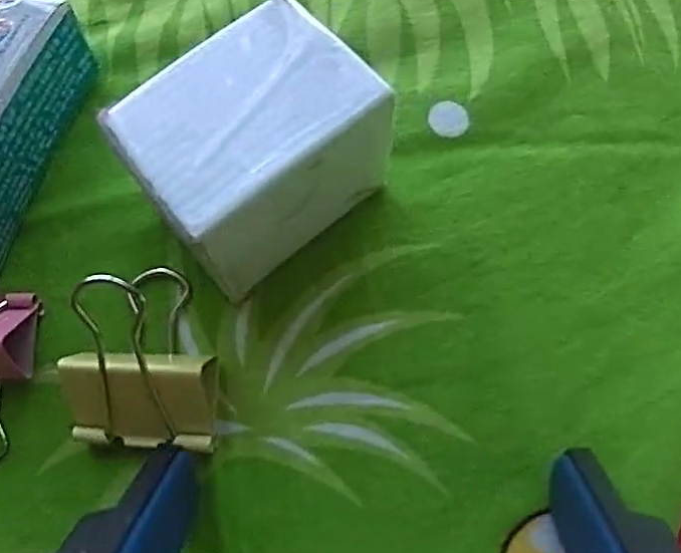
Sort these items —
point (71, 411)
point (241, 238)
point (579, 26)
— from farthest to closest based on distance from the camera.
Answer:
point (579, 26), point (71, 411), point (241, 238)

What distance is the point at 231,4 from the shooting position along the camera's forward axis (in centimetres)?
16.3

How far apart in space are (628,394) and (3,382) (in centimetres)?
14.5

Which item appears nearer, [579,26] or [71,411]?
[71,411]

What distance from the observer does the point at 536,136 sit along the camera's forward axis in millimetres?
144

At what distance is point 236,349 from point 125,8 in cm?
11.2

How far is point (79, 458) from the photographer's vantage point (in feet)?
0.414

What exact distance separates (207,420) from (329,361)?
0.029 m

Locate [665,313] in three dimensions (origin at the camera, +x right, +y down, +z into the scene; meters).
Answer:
(0.074, 0.008, 0.128)

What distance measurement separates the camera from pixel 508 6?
15.9cm

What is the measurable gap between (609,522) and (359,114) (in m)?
0.080

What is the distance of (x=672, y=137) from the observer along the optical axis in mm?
143

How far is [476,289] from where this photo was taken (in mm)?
133

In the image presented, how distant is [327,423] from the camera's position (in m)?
0.126

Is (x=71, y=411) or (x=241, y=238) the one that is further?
(x=71, y=411)

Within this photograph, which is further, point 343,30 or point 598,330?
point 343,30

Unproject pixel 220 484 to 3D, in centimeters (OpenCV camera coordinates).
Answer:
(-2.6, 4.3, 12.3)

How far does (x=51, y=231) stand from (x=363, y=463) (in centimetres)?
9.5

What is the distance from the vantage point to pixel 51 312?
137 millimetres

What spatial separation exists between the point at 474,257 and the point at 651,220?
0.151 feet

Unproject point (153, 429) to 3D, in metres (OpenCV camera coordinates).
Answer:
(-0.039, 0.032, 0.123)

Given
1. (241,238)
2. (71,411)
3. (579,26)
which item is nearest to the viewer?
(241,238)

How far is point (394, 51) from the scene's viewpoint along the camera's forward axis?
0.503 ft
